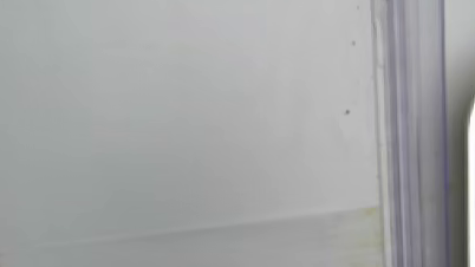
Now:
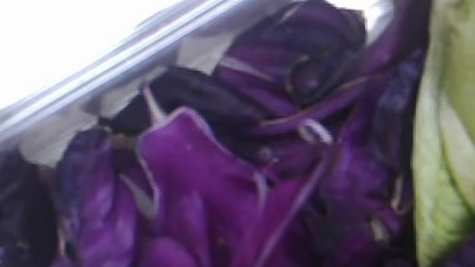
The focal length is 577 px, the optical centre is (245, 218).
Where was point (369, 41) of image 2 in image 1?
out of view
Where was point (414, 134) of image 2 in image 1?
out of view
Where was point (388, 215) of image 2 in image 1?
out of view
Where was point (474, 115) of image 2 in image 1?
out of view
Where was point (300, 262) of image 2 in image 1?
out of view
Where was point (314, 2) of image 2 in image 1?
out of view
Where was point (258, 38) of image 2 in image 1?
out of view
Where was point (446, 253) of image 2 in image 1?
out of view
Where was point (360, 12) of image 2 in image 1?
out of view
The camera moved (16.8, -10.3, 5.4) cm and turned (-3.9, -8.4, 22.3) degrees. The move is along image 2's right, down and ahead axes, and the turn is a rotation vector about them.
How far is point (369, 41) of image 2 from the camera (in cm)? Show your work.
In image 1: out of view, so can't triangulate
Estimated depth ~ 12.3 cm
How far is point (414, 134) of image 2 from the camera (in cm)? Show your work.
In image 1: out of view, so can't triangulate
Estimated depth ~ 12.1 cm
